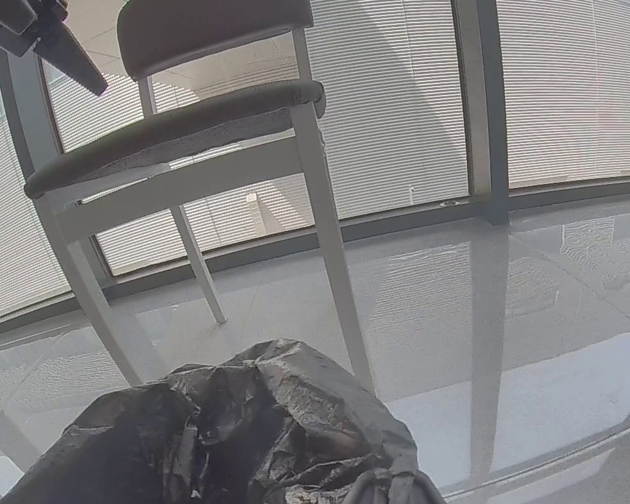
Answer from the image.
Order the point at (x=435, y=474) and the point at (x=106, y=209) by distance to the camera: which is closest?
Options: the point at (x=435, y=474) | the point at (x=106, y=209)
the point at (x=435, y=474)
Where along the depth axis is the point at (x=444, y=482), counting from the camera?
Options: 118.3cm | 58.0cm | 28.5cm | 14.0cm
28.5cm
What is the depth value of the point at (x=276, y=89)?
Options: 32.7cm | 17.4cm | 9.3cm
32.7cm
